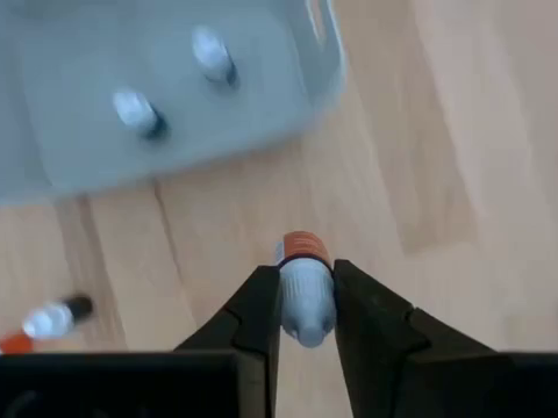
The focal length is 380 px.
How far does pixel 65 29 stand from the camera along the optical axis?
0.244 metres

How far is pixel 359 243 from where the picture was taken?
9.28 inches

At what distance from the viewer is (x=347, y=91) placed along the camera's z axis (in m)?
0.240

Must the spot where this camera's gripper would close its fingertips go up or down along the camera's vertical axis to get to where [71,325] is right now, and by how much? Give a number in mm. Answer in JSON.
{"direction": "down", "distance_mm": 50}

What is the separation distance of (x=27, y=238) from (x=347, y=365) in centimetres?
23.8

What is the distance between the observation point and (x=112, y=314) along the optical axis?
238 mm

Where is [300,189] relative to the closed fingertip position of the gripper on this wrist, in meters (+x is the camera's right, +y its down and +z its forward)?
(0.006, -0.031, 0.128)

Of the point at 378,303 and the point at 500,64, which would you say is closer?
the point at 378,303

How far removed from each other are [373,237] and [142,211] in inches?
5.79

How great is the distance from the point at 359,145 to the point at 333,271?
15.2cm

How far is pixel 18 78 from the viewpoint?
0.239 m

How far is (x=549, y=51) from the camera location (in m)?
0.239

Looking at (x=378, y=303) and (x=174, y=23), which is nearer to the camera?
(x=378, y=303)

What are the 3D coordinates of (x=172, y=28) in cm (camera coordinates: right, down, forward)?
(-6.9, -11.7, 24.2)

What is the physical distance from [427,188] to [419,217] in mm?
19

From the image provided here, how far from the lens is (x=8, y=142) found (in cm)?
22.6

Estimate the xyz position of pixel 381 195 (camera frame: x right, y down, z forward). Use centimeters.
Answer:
(6.4, -0.8, 23.6)

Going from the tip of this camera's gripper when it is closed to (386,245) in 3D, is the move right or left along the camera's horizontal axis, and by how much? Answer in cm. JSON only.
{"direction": "right", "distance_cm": 5.9}

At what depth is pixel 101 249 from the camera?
0.239 metres

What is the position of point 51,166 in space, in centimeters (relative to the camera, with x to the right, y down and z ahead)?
(-14.9, -2.8, 24.2)

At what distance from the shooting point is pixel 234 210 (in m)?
0.238

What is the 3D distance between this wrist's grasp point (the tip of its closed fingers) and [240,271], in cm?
13.3

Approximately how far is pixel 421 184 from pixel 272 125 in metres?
0.099

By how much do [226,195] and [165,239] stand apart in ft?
0.157
